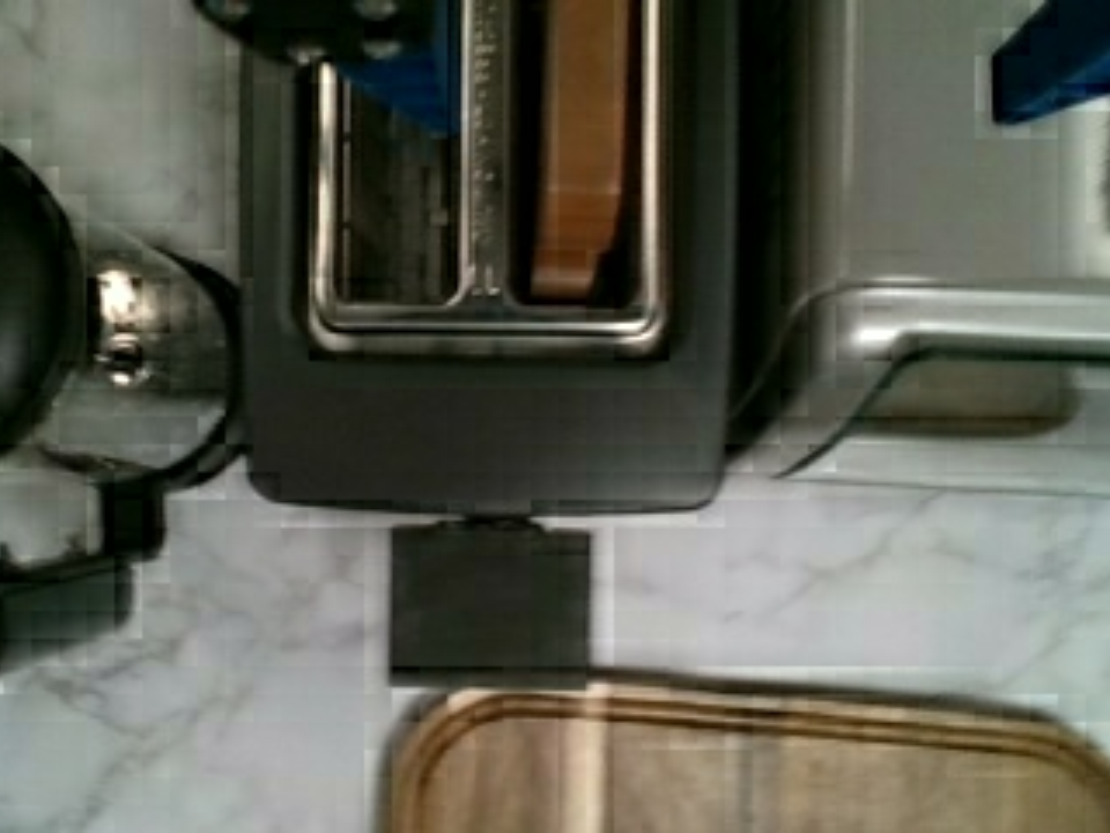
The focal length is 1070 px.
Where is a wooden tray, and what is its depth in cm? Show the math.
Location: (615, 758)
Edge pixels: (397, 760), (1104, 760)
Span in pixels = 1104 - 397 = 707 px
Physical span ≈ 28.4 cm
Depth = focal length × physical span / span in pixels = 1070 × 28.4 / 707 = 43.0 cm
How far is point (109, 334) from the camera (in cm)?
31.5
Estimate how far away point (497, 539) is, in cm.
31.3
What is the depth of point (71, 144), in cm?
47.5
